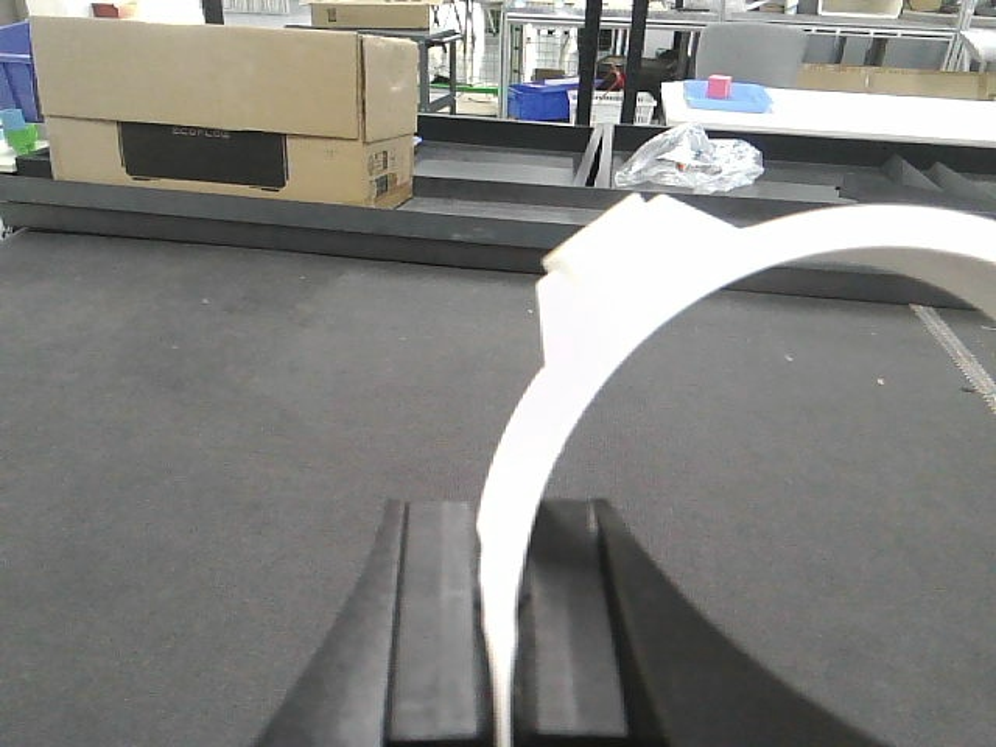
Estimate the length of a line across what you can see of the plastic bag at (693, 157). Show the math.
True span ≈ 26.9 cm
Edges: (636, 153), (761, 163)
Span in the image = √((761 − 636)² + (163 − 153)²) = 125 px
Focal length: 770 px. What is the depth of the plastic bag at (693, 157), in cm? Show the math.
Depth = focal length × true span / span in the image = 770 × 26.9 / 125 = 165.7 cm
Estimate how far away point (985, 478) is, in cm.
70.3
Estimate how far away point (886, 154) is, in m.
1.788
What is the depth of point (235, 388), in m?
0.812
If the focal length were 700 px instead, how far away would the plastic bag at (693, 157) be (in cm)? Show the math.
Depth = focal length × true span / span in the image = 700 × 26.9 / 125 = 150.6 cm
